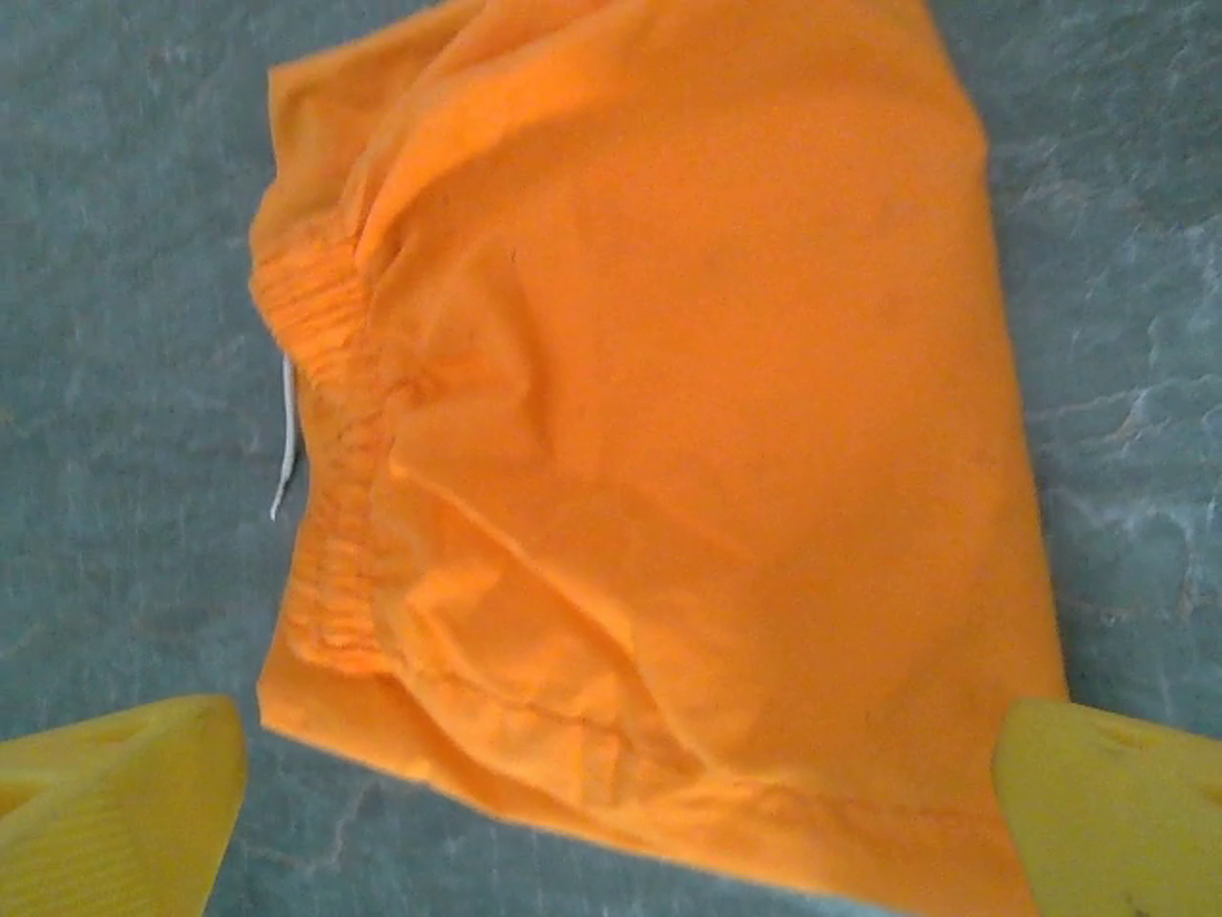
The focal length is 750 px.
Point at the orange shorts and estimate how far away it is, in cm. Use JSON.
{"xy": [669, 562], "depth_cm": 18.7}
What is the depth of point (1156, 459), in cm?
19.4
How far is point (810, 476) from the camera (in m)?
0.186
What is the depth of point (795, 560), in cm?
18.1
